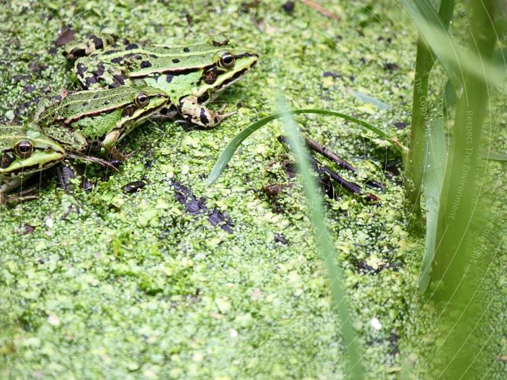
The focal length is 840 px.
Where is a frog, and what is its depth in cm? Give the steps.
Position in the image: (166, 71)
Endpoints: (63, 53), (238, 80)
Apparent span = sqrt((238 - 63)^2 + (80 - 53)^2) = 177 px
Actual span: about 7.2 cm
Depth = focal length * actual span / apparent span = 840 * 7.2 / 177 = 34.2 cm
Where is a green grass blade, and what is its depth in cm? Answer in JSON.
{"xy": [325, 247], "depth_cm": 24.8}
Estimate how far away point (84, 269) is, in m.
0.29
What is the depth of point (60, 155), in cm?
30.6
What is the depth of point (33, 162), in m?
0.30
